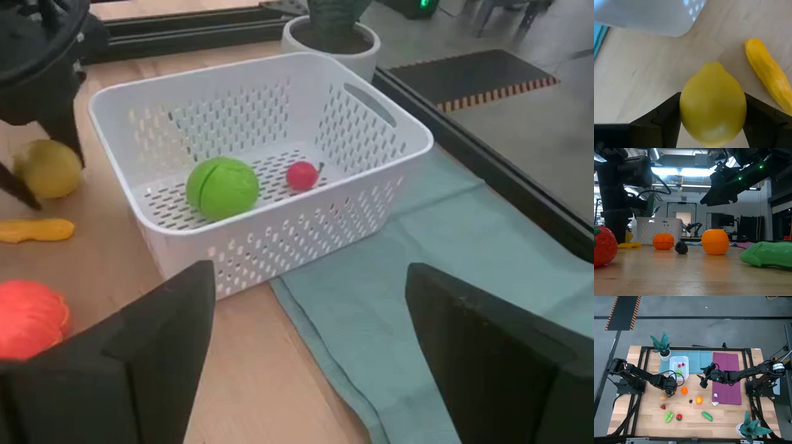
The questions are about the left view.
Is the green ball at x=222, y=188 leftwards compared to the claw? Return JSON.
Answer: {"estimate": true}
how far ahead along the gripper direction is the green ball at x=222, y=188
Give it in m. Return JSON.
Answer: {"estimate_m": 0.177}
